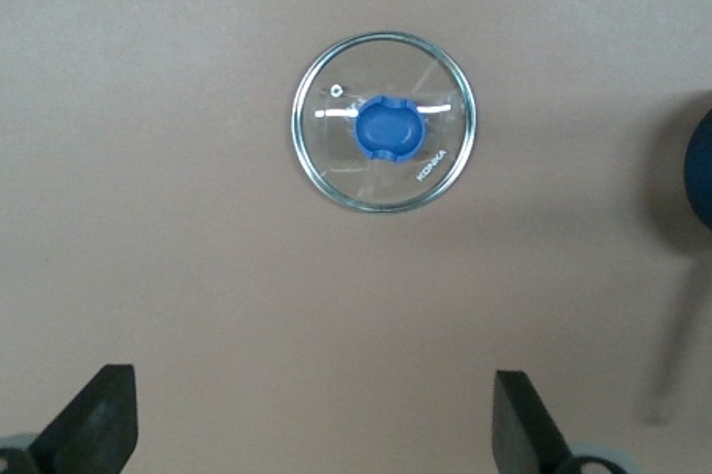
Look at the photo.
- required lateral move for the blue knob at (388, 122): Right.
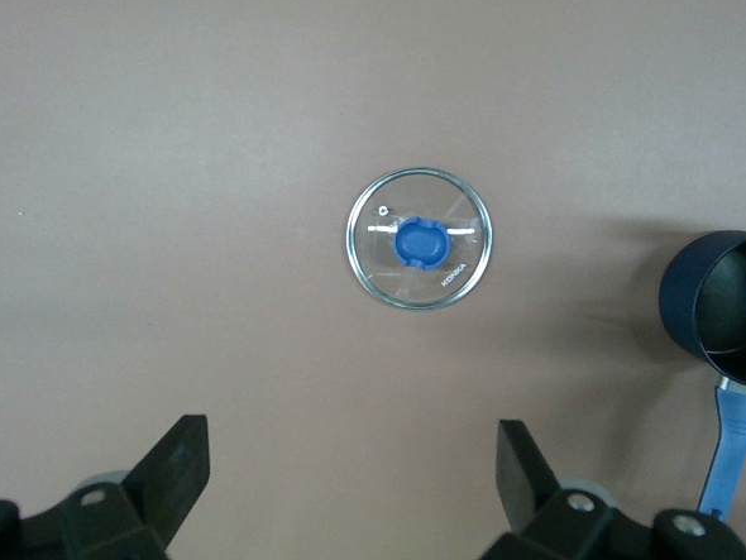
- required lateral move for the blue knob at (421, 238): Right.
